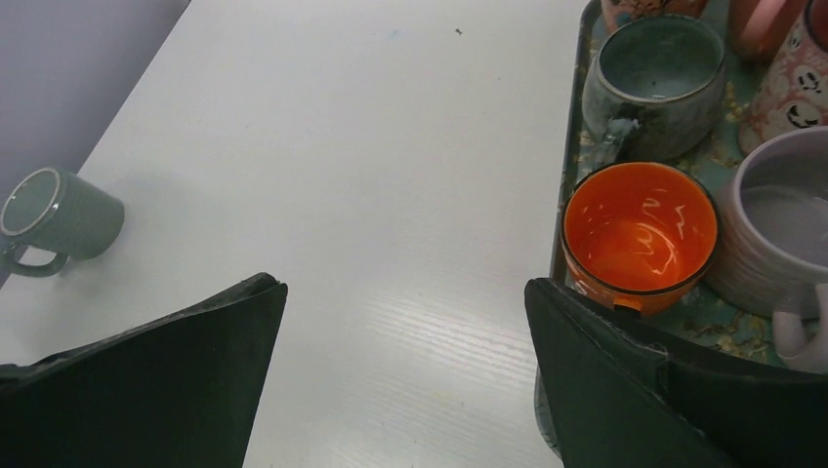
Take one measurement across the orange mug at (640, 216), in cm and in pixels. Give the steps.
Real span ≈ 9.7 cm
Edges: (640, 162), (640, 314)
Span in pixels = 314 - 162 = 152 px
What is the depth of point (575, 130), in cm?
38.8
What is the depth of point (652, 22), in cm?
30.2
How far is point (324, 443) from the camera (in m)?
0.35
